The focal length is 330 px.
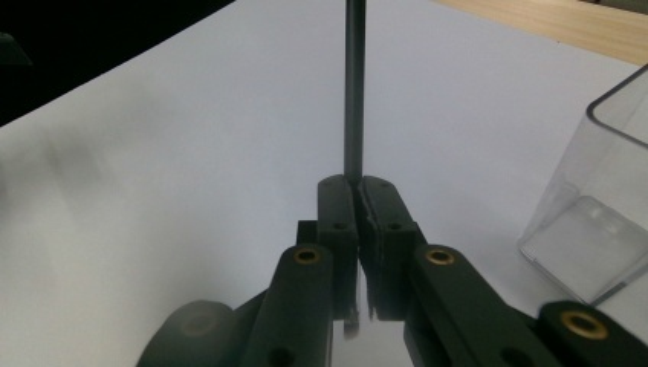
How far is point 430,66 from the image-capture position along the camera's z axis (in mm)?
294

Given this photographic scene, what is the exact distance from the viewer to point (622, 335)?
5.2 centimetres

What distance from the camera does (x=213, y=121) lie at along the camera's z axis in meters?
0.319

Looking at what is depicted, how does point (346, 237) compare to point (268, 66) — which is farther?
point (268, 66)

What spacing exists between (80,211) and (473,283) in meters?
0.329

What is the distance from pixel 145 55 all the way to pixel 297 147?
0.303m

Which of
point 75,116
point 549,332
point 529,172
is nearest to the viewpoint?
point 549,332

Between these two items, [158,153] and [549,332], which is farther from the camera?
[158,153]

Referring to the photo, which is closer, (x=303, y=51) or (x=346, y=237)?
(x=346, y=237)

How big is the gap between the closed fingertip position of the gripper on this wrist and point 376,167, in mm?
135

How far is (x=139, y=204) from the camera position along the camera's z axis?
10.89 inches

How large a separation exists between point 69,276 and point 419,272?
28.2 cm

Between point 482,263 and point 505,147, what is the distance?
0.289 feet

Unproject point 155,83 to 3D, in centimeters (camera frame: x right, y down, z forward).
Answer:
(-19.7, -11.7, 38.8)

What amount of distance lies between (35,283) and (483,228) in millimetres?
322

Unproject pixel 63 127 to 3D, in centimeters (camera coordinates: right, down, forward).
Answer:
(-29.6, -6.3, 37.5)

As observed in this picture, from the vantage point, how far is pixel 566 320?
2.15 inches

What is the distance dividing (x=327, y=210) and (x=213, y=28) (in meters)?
0.437

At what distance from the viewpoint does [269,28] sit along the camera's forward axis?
1.321 ft

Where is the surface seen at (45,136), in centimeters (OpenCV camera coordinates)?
(-31.4, -5.2, 37.2)

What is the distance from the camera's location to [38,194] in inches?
12.33

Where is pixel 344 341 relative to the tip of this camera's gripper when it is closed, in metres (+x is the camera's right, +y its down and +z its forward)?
(0.003, 0.079, 0.066)

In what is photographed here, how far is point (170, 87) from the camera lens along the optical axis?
1.227 ft

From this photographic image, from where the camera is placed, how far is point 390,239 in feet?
0.243

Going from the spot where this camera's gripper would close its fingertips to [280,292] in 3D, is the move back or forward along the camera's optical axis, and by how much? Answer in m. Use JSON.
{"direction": "back", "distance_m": 0.053}

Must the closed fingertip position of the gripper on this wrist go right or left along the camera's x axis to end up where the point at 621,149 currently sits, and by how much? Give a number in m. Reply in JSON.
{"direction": "right", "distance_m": 0.085}

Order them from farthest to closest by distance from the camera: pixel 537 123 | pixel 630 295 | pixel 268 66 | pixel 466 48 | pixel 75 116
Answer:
pixel 75 116 > pixel 268 66 > pixel 466 48 > pixel 537 123 > pixel 630 295
